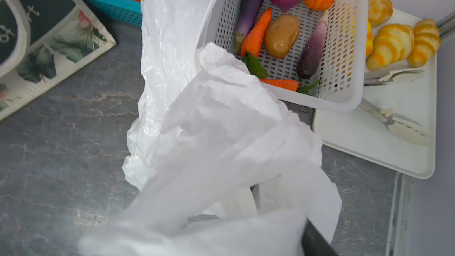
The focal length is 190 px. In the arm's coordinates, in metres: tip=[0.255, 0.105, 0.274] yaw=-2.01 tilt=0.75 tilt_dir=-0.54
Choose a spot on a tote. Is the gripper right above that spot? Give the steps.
Tote: pixel (40, 64)
Where the gripper would land: (222, 189)
Error right in the picture ≈ -0.312 m
Error up in the picture ≈ 0.193 m
Picture right, in the arm's axes = (cos(yaw), sin(yaw)) = (cos(-2.01), sin(-2.01)) = (-0.425, -0.905)
Picture up, in the arm's axes = (-sin(yaw), cos(yaw)) = (0.905, -0.425)
Move = error right × picture right + error up × picture up = -0.312 × (-0.425, -0.905) + 0.193 × (0.905, -0.425) = (0.307, 0.200) m
Goal = tip + move = (0.255, 0.105) + (0.307, 0.200) = (0.562, 0.305) m
Distance to move = √(0.307² + 0.200²) = 0.366 m
Lined up (within 0.02 m)? 0.366 ≥ 0.02, so no
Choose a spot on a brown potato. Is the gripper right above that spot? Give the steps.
Brown potato: pixel (281, 35)
Where the gripper would land: (222, 189)
Error right in the picture ≈ 0.109 m
Error up in the picture ≈ 0.268 m
Picture right, in the arm's axes = (cos(yaw), sin(yaw)) = (cos(-2.01), sin(-2.01)) = (-0.425, -0.905)
Picture up, in the arm's axes = (-sin(yaw), cos(yaw)) = (0.905, -0.425)
Move = error right × picture right + error up × picture up = 0.109 × (-0.425, -0.905) + 0.268 × (0.905, -0.425) = (0.196, -0.213) m
Goal = tip + move = (0.255, 0.105) + (0.196, -0.213) = (0.451, -0.108) m
Distance to move = √(0.196² + (-0.213)²) = 0.289 m
Lined up (within 0.02 m)? 0.289 ≥ 0.02, so no
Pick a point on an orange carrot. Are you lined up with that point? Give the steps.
Orange carrot: pixel (255, 34)
Where the gripper would land: (222, 189)
Error right in the picture ≈ 0.060 m
Error up in the picture ≈ 0.280 m
Picture right, in the arm's axes = (cos(yaw), sin(yaw)) = (cos(-2.01), sin(-2.01)) = (-0.425, -0.905)
Picture up, in the arm's axes = (-sin(yaw), cos(yaw)) = (0.905, -0.425)
Move = error right × picture right + error up × picture up = 0.060 × (-0.425, -0.905) + 0.280 × (0.905, -0.425) = (0.228, -0.173) m
Goal = tip + move = (0.255, 0.105) + (0.228, -0.173) = (0.483, -0.068) m
Distance to move = √(0.228² + (-0.173)²) = 0.286 m
Lined up (within 0.02 m)? 0.286 ≥ 0.02, so no
